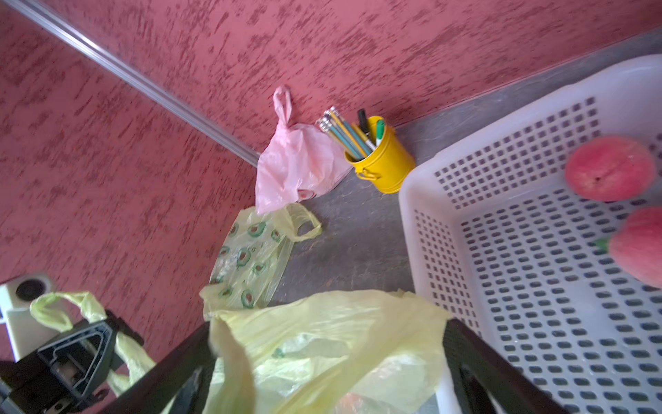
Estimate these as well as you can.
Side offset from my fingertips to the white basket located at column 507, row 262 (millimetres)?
right: 230 mm
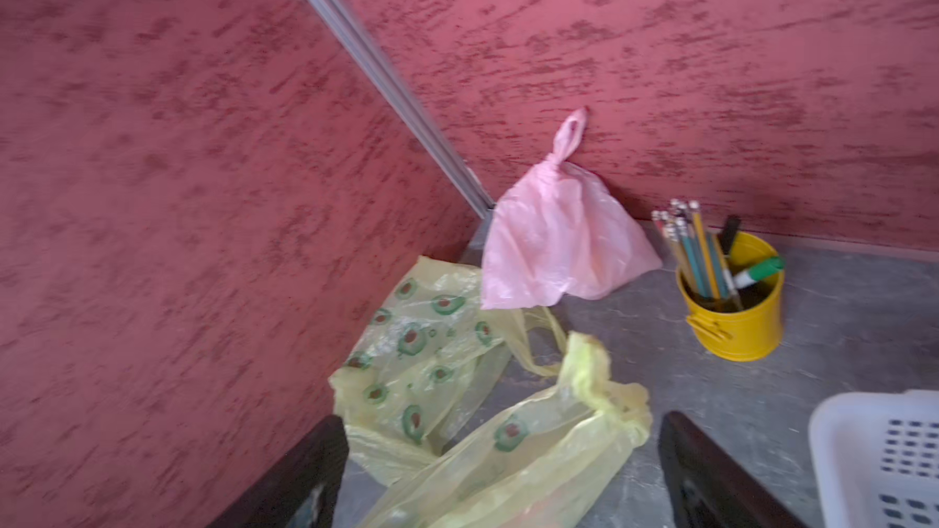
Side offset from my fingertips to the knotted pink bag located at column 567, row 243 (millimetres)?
right: 91 mm
